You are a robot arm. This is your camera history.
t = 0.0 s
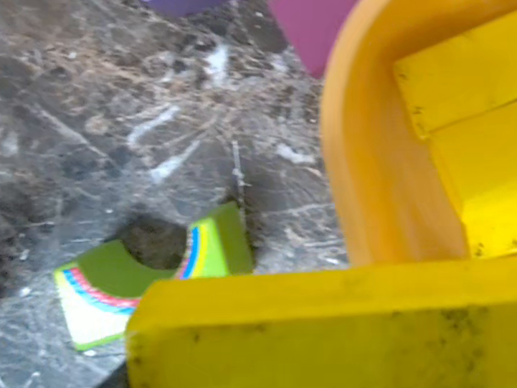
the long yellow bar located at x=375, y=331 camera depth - 9 centimetres
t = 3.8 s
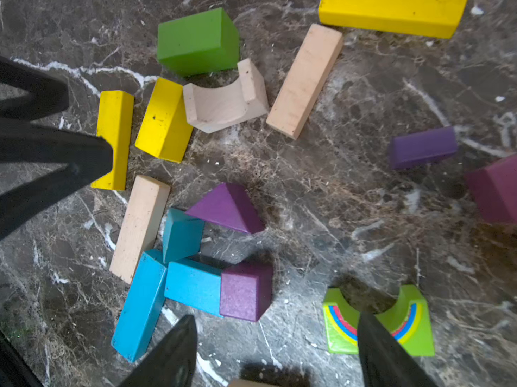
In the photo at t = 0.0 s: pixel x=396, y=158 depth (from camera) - 18 centimetres
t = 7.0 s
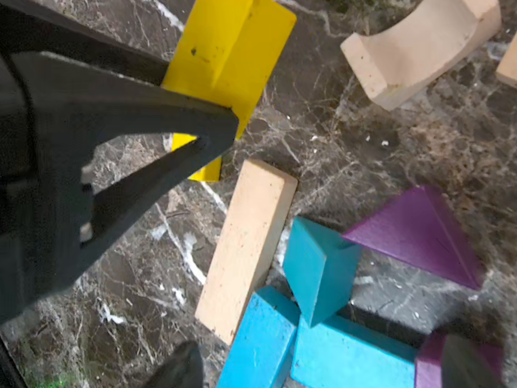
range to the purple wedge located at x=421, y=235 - 14 centimetres
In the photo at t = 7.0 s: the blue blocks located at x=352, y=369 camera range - 17 centimetres
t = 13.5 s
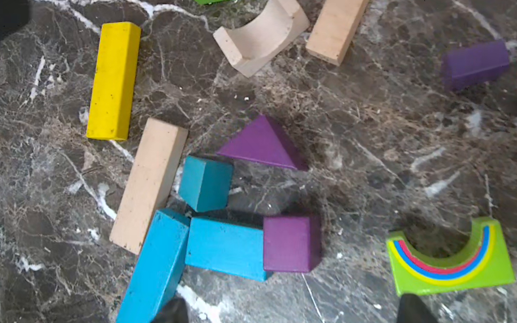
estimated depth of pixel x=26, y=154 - 35 centimetres
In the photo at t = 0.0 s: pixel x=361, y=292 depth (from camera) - 9 centimetres
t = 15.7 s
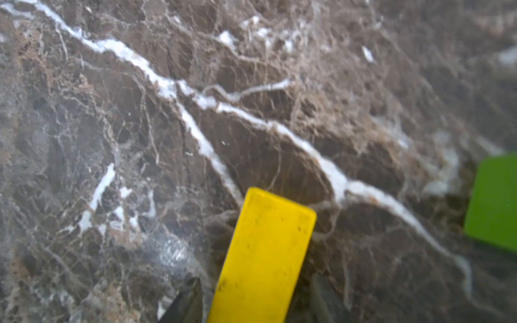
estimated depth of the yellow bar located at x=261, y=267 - 9 centimetres
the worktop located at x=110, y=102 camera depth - 13 centimetres
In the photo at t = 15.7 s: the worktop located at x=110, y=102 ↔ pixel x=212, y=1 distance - 8 centimetres
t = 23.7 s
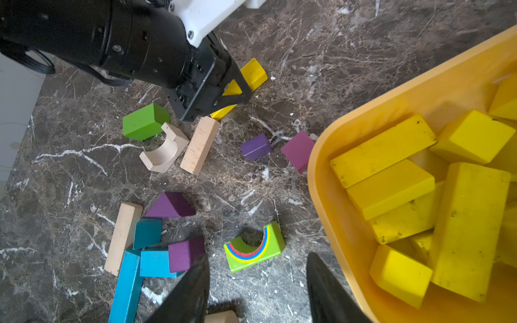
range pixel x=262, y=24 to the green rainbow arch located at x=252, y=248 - 28 centimetres
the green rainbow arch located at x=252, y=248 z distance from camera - 20 centimetres
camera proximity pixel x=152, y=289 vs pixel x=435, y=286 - Pixel x=435, y=286
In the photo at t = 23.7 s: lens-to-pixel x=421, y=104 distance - 17 centimetres
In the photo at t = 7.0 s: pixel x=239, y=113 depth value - 16 centimetres
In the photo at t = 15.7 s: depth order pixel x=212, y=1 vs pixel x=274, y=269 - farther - Pixel x=212, y=1
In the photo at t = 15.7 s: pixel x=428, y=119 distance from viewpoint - 10 centimetres
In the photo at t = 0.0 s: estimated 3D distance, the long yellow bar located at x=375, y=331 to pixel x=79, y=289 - 13 centimetres
